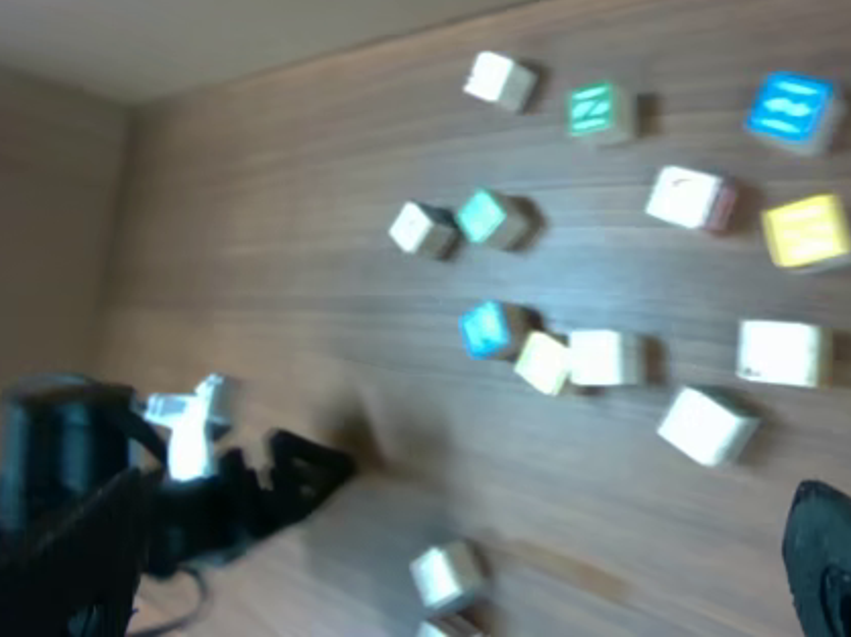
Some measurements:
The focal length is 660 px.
Trading the positions of the numeral cube at (499,84) and the cream cube at (707,426), which of them, the numeral cube at (499,84) or the cream cube at (707,426), moves to the right? Return JSON.
Answer:
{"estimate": "the numeral cube"}
Should a planner that only sees the right half of the picture be able to grasp the cream cube at (707,426)? Return JSON.
Answer:
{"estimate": "yes"}
If the arm adds an item to the right end of the row formed by the blue-edged cube at (797,108) and the numeral cube at (499,84), which one does it go next to, the blue-edged cube at (797,108) or the numeral cube at (499,84)? Return JSON.
Answer:
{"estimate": "the blue-edged cube"}
Which side of the frame, right or left, is free of the yellow cube at (807,226)? Return JSON.
Answer:
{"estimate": "left"}
